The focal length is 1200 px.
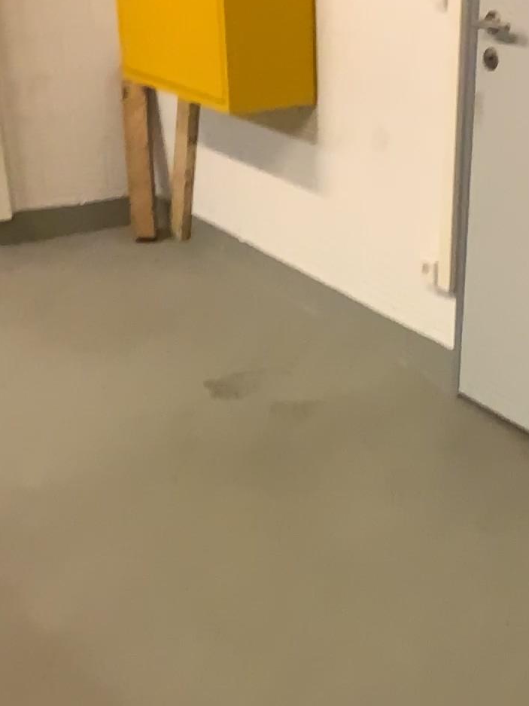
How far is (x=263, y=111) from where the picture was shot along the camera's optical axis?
3800mm

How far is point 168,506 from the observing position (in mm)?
2934

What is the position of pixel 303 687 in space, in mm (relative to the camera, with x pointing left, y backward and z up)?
(-73, -2242, -636)

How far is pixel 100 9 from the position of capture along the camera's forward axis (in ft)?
15.9

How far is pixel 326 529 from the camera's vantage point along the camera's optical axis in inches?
110

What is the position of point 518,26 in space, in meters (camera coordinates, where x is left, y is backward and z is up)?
(-0.61, -2.91, 0.77)

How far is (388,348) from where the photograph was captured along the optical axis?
12.4ft

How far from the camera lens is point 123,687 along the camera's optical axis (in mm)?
2276

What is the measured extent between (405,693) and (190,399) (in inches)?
58.5

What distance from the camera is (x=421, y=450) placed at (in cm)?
316

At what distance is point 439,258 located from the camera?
133 inches

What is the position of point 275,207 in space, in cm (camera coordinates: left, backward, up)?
(-4, -419, 49)

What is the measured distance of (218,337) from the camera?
13.0 feet
